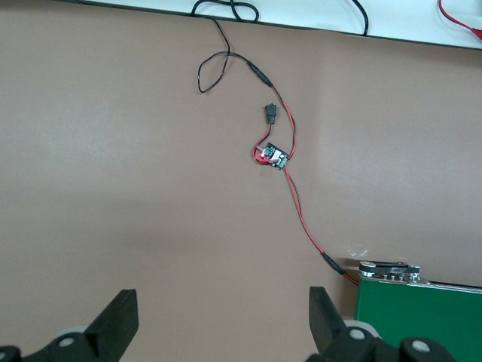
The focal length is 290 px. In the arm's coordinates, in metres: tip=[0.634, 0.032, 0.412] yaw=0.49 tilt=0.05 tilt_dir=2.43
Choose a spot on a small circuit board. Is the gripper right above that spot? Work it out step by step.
Small circuit board: pixel (273, 157)
Where the gripper would land: (242, 207)
Offset right in the image: about 0.061 m
Offset up in the image: about 0.097 m
Image right, in the arm's axes = (cos(yaw), sin(yaw)) = (cos(0.49), sin(0.49)) = (0.882, 0.471)
Image up, in the arm's axes = (-sin(yaw), cos(yaw)) = (-0.471, 0.882)
Move = offset right * image right + offset up * image up = 0.061 * (0.882, 0.471) + 0.097 * (-0.471, 0.882) = (0.008, 0.114) m
Target = tip + move = (0.634, 0.032) + (0.008, 0.114) = (0.642, 0.146) m
Distance to move = sqrt(0.008^2 + 0.114^2) = 0.114 m
Lined up (within 0.02 m)? 0.114 >= 0.02, so no
